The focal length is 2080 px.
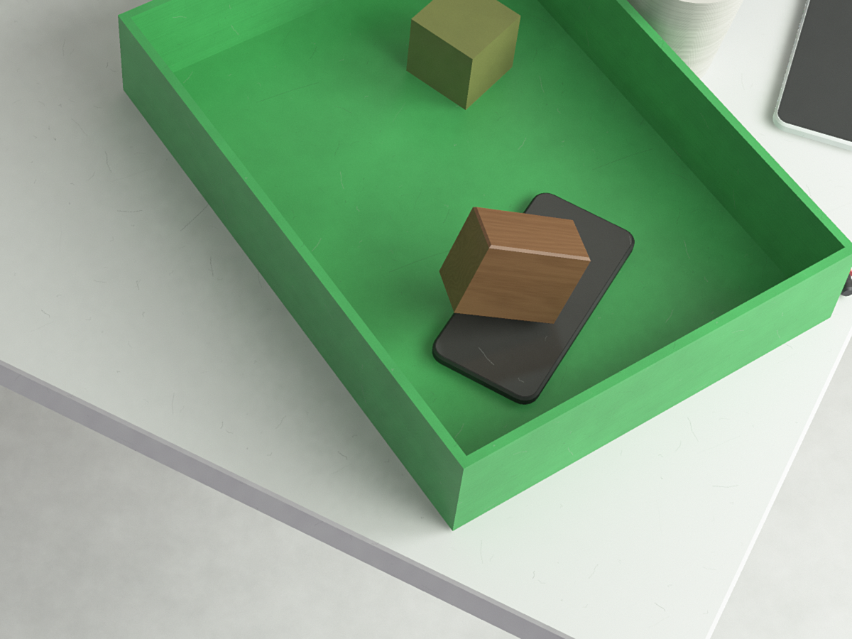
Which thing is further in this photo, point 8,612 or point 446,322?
point 8,612

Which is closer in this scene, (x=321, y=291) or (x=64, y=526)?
(x=321, y=291)

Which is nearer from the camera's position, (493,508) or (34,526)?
(493,508)

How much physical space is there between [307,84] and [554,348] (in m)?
0.27

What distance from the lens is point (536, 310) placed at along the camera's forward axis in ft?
4.27

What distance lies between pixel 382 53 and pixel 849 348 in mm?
890

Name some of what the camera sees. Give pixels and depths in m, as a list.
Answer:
- cube (462,47): 1.388 m

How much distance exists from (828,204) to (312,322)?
370 mm

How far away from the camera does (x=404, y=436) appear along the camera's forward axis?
1244mm

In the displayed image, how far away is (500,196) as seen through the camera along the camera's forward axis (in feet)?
4.55

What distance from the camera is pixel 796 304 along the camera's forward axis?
130.1 cm

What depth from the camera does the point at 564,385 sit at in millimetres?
1306

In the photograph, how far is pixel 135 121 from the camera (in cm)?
140.3

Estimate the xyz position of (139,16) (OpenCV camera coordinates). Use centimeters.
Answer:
(-18.8, -19.8, 136.0)

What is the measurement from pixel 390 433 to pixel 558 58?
34.0 cm

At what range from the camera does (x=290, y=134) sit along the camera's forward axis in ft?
4.60

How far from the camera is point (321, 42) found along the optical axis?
145.1 centimetres

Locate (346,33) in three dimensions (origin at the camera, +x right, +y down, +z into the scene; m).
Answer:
(-0.056, -0.201, 1.458)
